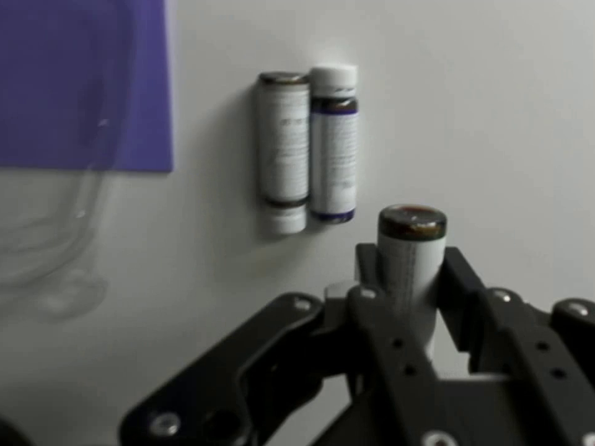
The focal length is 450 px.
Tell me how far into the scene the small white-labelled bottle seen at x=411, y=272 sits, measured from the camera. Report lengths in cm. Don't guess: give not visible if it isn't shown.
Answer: The camera is 15.3 cm from the small white-labelled bottle seen at x=411, y=272.
